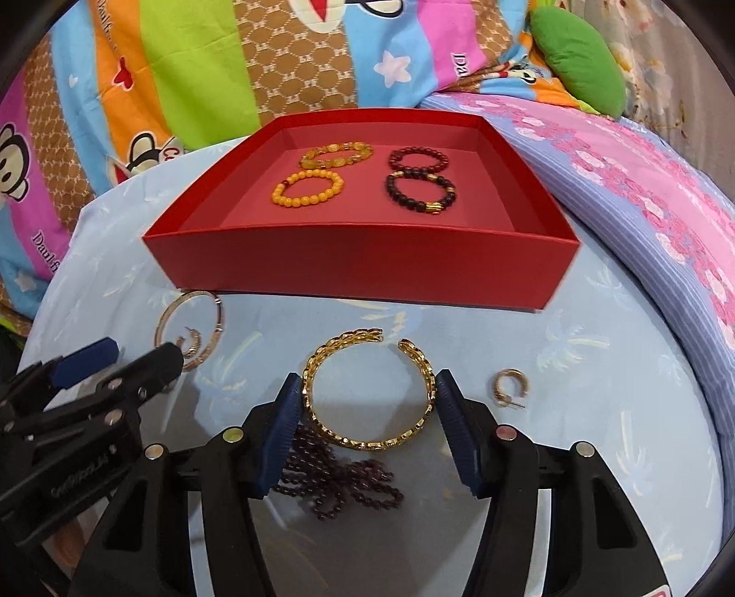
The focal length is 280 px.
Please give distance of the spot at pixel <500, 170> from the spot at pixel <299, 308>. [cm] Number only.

20.2

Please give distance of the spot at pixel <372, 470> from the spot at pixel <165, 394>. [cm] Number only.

11.8

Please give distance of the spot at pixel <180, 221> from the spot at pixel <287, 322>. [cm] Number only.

11.3

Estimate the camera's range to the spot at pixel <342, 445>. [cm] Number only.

10.7

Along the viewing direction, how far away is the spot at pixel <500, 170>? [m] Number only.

0.209

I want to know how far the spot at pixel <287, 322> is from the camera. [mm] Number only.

148

